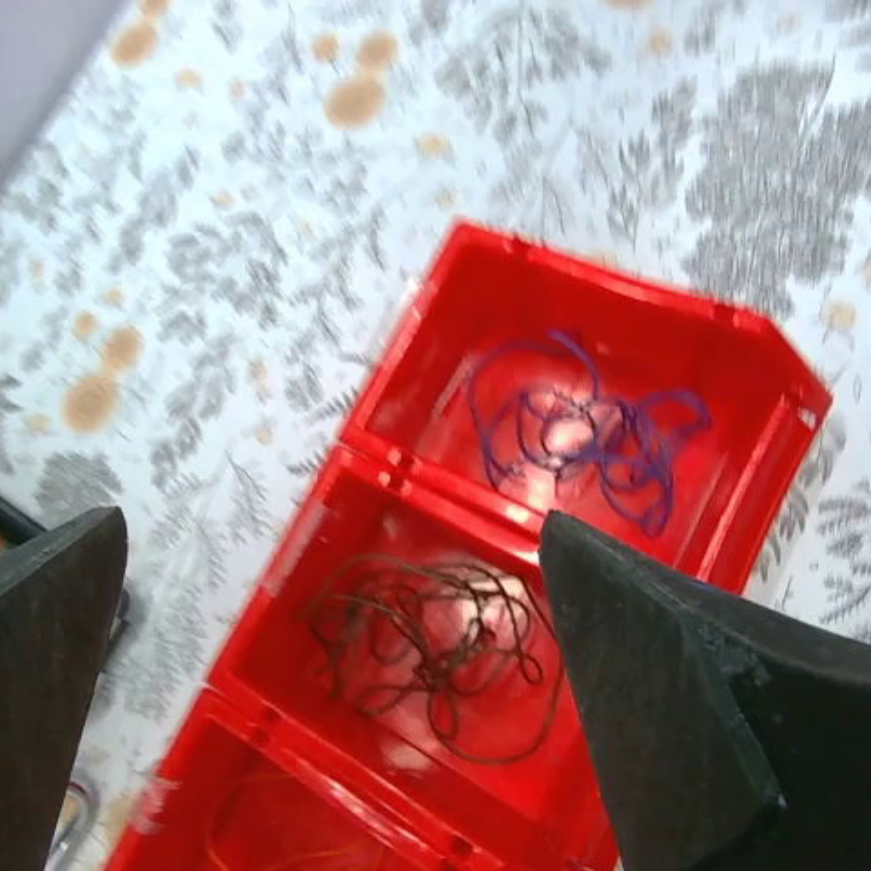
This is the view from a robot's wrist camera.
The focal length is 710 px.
Input: Is the red tray at (432, 812) left or right of the robot hand?
Output: right
